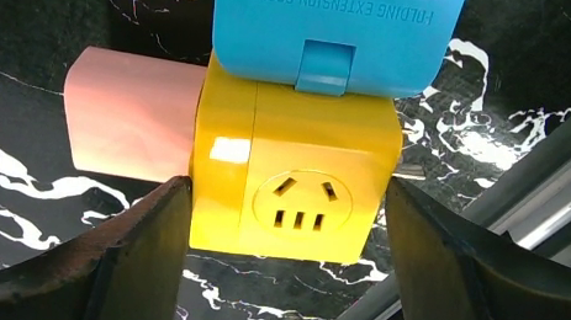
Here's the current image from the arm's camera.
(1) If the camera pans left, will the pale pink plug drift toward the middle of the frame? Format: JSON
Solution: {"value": "yes"}
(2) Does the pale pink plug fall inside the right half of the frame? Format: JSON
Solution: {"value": "no"}
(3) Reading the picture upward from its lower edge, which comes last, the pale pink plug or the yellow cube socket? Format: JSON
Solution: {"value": "the pale pink plug"}
